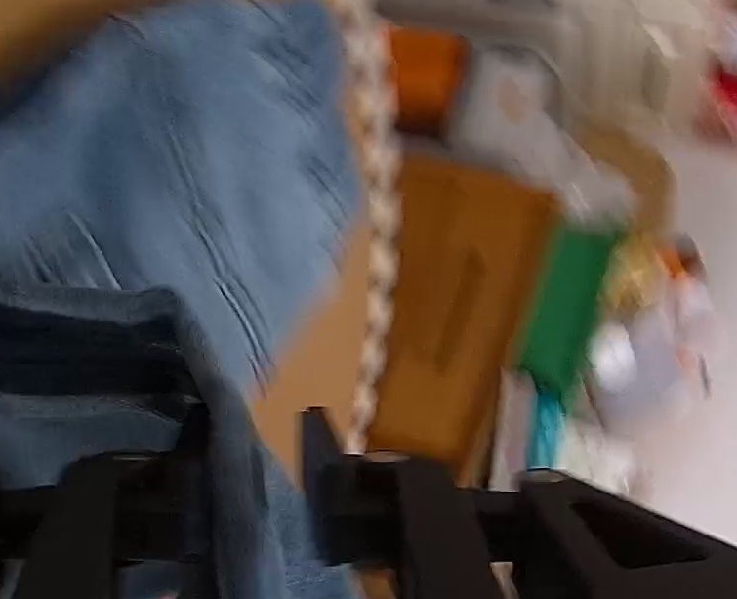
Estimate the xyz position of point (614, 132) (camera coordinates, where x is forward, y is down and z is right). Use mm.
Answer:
(1559, -363, 565)

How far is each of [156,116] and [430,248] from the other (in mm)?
995

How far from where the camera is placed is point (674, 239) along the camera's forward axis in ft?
4.637

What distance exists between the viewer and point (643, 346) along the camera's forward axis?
3.692 feet

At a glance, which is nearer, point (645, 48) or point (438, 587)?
point (438, 587)

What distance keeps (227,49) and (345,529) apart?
0.163 meters

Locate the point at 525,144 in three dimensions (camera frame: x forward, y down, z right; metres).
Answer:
(1.308, -0.280, 0.295)

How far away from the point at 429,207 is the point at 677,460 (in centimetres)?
73.5

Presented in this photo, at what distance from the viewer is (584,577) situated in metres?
0.072

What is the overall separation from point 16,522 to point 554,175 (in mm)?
1229

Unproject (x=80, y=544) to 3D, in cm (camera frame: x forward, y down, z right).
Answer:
(7.4, 2.8, -3.1)

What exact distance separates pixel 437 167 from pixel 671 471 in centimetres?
77.2

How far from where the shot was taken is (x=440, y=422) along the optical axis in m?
1.084

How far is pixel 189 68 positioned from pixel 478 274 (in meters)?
0.968

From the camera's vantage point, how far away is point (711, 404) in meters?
1.380

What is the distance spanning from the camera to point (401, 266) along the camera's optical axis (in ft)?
3.877

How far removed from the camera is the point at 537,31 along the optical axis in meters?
1.359

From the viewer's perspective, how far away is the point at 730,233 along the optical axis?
1.454m

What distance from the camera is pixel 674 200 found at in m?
1.509

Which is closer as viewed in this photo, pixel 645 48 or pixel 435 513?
pixel 435 513
